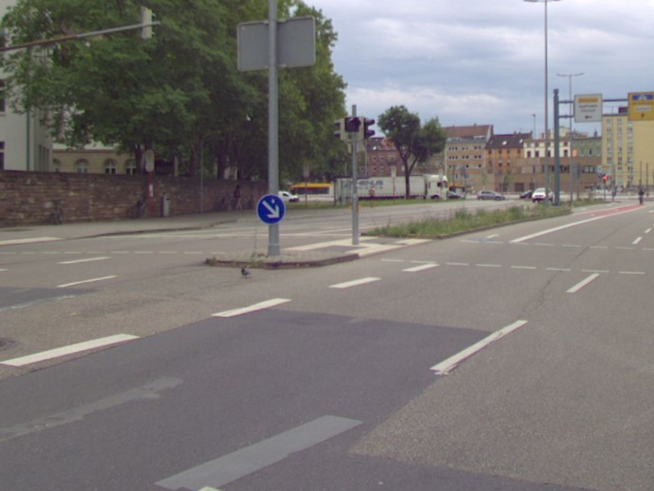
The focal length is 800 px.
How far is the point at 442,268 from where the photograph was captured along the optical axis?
14.5 metres

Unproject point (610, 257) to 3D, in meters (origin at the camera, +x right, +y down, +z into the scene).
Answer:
(6.06, 0.25, 16.96)

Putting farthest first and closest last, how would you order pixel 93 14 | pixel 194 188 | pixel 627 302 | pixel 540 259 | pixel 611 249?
pixel 194 188 > pixel 93 14 > pixel 611 249 > pixel 540 259 > pixel 627 302

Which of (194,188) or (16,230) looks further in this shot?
(194,188)

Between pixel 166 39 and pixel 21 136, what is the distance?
34.1 feet

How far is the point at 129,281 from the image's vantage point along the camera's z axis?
11.8 meters

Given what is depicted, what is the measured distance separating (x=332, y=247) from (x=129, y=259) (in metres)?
4.64

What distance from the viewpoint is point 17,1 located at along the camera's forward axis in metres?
46.3

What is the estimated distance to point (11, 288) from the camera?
1150 cm

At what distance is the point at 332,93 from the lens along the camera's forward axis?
173ft

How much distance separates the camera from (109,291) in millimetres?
10845

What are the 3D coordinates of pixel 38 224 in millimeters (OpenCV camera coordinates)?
(-11325, -840, 32370)

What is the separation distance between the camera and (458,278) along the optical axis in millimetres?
12889

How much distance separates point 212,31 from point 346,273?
34.3 meters

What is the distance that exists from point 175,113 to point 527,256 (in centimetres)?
2571

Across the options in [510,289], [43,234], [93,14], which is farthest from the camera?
[93,14]

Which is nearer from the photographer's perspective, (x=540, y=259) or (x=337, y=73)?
(x=540, y=259)

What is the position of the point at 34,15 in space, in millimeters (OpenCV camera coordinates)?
(-14894, -11381, 40895)

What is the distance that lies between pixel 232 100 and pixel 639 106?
24989 mm

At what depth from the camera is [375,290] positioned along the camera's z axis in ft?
36.9

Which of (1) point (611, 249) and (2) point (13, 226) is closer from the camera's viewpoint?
(1) point (611, 249)

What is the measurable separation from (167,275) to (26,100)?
32.1m

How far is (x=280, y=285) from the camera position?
11.6 m
